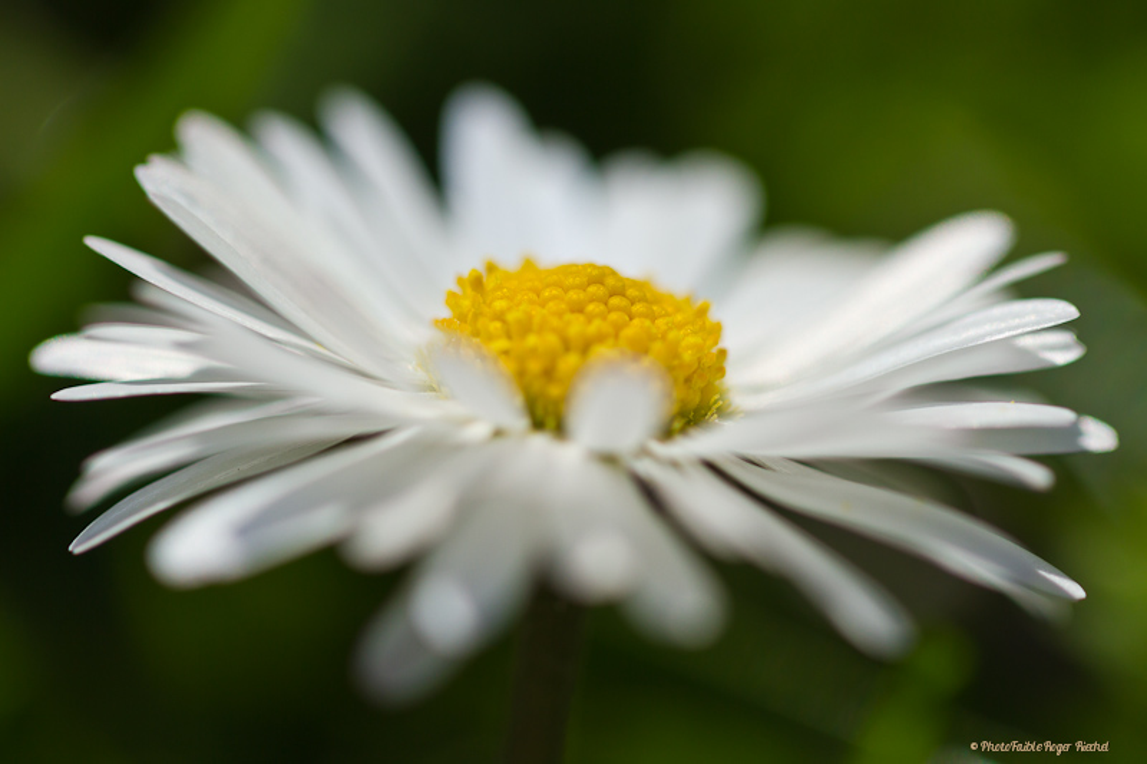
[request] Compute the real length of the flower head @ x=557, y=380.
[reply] 2.4 cm
